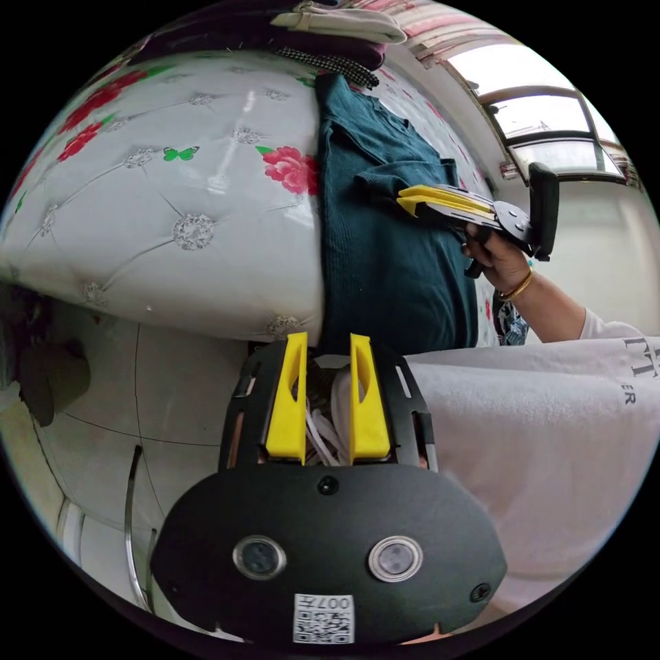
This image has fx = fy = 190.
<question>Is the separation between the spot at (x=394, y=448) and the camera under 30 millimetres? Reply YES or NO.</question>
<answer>NO</answer>
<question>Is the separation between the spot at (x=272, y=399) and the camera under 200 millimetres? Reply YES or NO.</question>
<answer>YES</answer>
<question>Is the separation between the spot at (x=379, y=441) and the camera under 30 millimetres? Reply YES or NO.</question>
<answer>NO</answer>
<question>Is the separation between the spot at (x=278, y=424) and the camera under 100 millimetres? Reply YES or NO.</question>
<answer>YES</answer>
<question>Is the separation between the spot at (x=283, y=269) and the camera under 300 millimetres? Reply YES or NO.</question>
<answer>YES</answer>
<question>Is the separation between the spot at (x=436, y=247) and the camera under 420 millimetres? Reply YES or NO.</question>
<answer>YES</answer>
